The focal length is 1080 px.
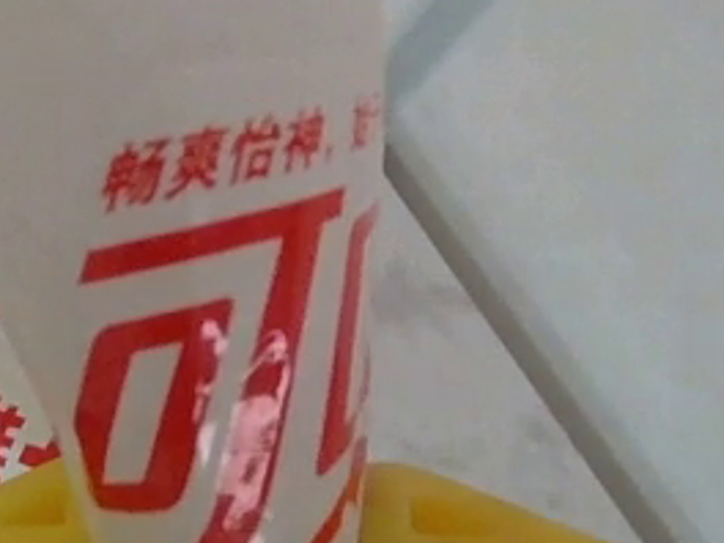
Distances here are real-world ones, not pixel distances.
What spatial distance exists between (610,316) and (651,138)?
14.1 cm

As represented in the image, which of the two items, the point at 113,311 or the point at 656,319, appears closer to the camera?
the point at 113,311

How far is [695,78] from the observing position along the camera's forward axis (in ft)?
2.66

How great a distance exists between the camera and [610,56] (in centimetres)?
85.1

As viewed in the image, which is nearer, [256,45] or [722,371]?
[256,45]

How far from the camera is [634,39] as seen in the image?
32.96 inches

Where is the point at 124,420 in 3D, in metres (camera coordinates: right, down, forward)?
(-0.014, 0.009, 0.062)

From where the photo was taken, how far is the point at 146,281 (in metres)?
0.06

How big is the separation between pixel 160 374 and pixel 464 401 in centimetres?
71.6

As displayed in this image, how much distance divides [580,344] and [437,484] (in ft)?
2.67

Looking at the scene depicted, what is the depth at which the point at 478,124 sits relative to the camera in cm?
92.9

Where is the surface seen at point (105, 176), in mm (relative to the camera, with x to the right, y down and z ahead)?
(-15, -5, 61)

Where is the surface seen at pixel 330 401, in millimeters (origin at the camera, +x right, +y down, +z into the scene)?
(-2, 8, 68)

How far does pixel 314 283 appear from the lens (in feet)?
0.22

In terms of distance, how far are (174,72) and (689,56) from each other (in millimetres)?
806

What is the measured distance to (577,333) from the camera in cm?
88.7

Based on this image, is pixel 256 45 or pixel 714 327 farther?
pixel 714 327

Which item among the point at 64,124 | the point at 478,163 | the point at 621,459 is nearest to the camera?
the point at 64,124

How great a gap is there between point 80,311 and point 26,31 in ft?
0.06

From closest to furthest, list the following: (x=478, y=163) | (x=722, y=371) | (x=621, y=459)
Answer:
1. (x=722, y=371)
2. (x=621, y=459)
3. (x=478, y=163)

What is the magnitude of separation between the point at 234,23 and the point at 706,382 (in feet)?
2.65

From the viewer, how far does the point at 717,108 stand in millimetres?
803

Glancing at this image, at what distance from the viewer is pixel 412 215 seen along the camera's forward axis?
899 millimetres
